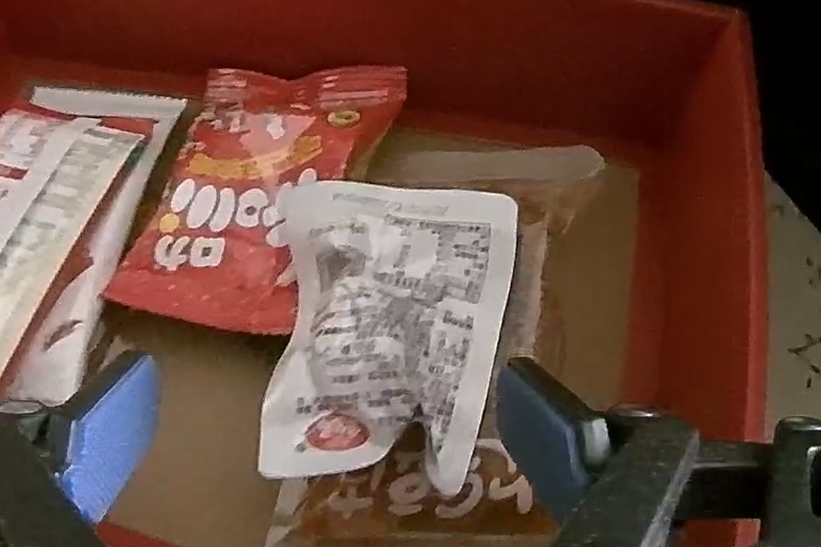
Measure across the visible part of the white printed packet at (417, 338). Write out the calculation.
Real size ≈ 5.4 cm
Edges: (294, 326), (497, 347)
Size in pixels = sqrt((497 - 294)^2 + (347 - 326)^2) = 204 px
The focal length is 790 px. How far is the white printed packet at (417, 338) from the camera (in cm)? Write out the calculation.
Distance from the camera = focal length * real size / size in pixels = 790 * 5.4 / 204 = 20.9 cm
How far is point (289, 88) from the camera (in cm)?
27.1
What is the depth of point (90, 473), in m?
0.097
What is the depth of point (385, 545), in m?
0.186
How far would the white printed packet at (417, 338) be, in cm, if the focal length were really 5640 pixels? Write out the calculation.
Distance from the camera = focal length * real size / size in pixels = 5640 * 5.4 / 204 = 149.3 cm
